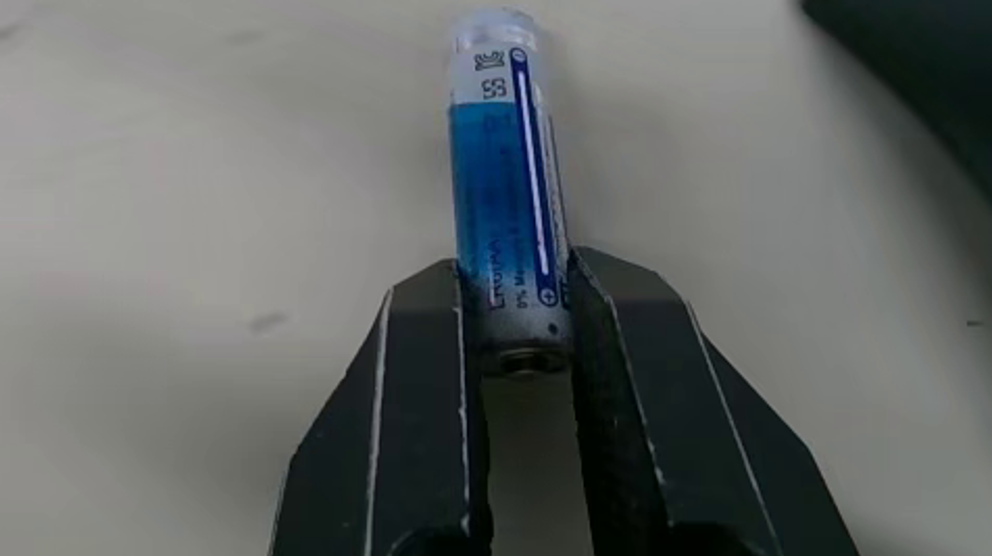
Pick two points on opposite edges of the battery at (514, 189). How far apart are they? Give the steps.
True size ~ 1.3 cm
Endpoints: (452, 194), (558, 186)
Size in the image = sqrt((558 - 452)**2 + (194 - 186)**2) = 106 px
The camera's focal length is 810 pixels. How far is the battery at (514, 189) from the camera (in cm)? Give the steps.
Depth = focal length * true size / size in the image = 810 * 1.3 / 106 = 9.9 cm
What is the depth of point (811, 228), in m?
0.107
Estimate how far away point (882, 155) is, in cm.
11.3
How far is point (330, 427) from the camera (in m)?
0.067
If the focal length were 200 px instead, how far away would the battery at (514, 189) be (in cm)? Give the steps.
Depth = focal length * true size / size in the image = 200 * 1.3 / 106 = 2.5 cm
